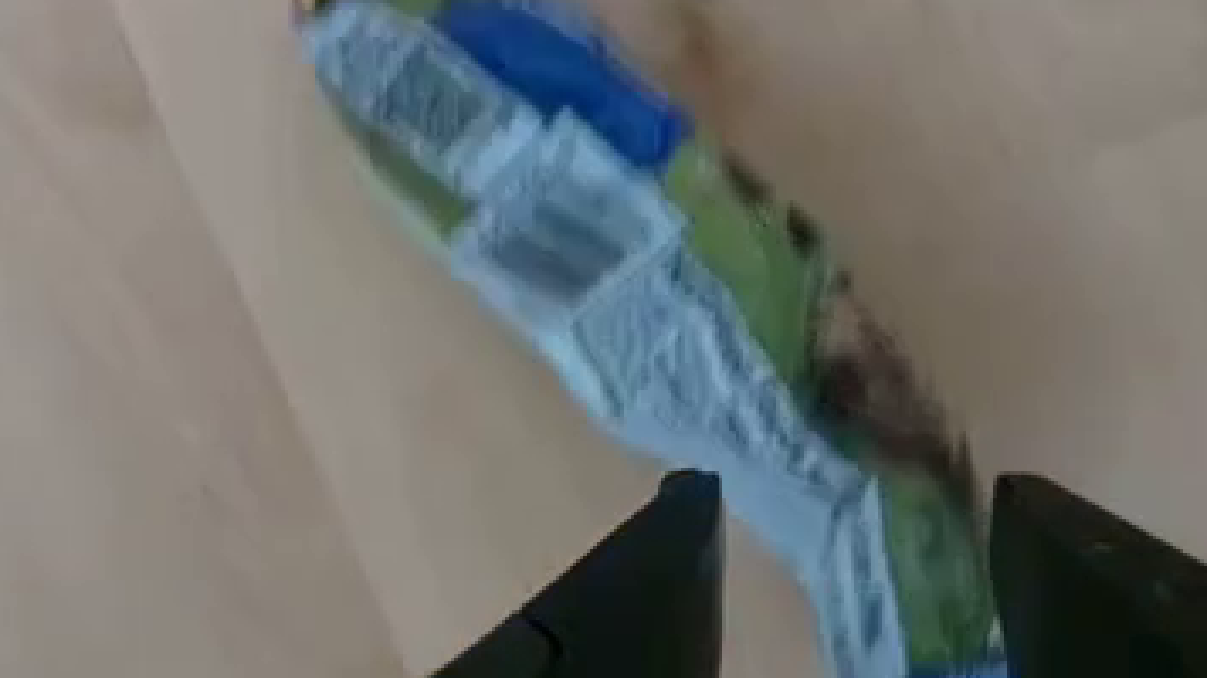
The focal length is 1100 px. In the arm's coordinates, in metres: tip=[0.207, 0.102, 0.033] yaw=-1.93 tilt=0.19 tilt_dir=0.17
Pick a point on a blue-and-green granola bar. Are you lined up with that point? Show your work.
Blue-and-green granola bar: at (649, 323)
Where the gripper would land: (863, 479)
Gap right in the image ≈ -0.024 m
Gap up in the image ≈ 0.016 m
Image right, in the arm's axes = (cos(yaw), sin(yaw)) = (cos(-1.93), sin(-1.93)) = (-0.352, -0.936)
Image up, in the arm's axes = (-sin(yaw), cos(yaw)) = (0.936, -0.352)
Move = gap right × image right + gap up × image up = -0.024 × (-0.352, -0.936) + 0.016 × (0.936, -0.352) = (0.023, 0.017) m
Target = tip + move = (0.207, 0.102) + (0.023, 0.017) = (0.230, 0.119) m
Length of the move = √(0.023² + 0.017²) = 0.029 m
Lined up (within 0.02 m)? 0.029 ≥ 0.02, so no
